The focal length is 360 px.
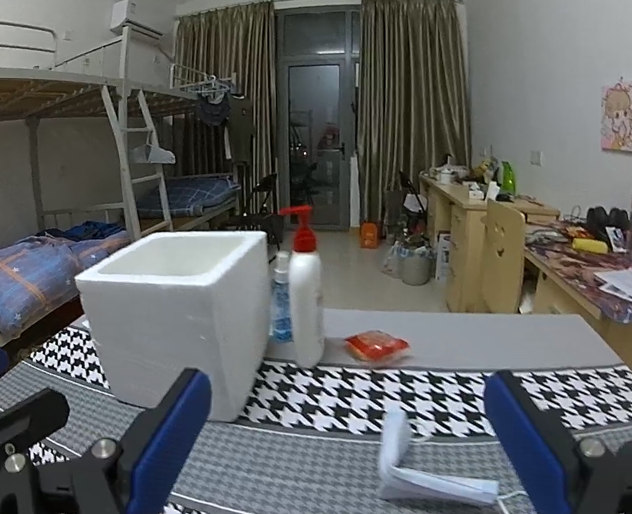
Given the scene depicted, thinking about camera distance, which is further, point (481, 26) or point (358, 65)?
point (358, 65)

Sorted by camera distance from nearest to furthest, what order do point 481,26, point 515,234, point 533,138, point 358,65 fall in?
1. point 515,234
2. point 533,138
3. point 481,26
4. point 358,65

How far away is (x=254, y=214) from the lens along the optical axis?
3.348 m

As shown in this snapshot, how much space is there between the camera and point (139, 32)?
2859mm

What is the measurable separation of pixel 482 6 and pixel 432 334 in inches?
136.56

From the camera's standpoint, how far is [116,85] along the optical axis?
167.9 centimetres

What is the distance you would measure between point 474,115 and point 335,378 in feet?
11.635

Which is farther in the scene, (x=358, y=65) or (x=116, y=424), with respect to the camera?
(x=358, y=65)

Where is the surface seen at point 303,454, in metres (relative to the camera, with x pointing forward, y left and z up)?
(0.304, 0.015, -0.185)

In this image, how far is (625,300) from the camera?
55.5 cm

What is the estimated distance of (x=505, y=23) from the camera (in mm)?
2096

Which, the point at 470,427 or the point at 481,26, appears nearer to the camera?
the point at 470,427

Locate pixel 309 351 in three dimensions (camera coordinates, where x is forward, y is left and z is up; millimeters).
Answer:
(434, 9, -117)

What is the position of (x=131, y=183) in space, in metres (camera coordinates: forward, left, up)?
(1.759, 1.012, 0.403)

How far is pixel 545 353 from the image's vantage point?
16.83 inches

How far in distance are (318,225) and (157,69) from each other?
8.790 ft

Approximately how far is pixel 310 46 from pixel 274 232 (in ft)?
7.085

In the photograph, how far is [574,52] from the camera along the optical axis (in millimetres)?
1262

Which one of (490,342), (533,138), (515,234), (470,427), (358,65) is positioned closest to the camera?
(470,427)

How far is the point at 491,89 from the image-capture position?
2631 mm

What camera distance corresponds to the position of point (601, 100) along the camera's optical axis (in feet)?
3.673

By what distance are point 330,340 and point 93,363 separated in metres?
0.357

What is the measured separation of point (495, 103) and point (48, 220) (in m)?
3.695
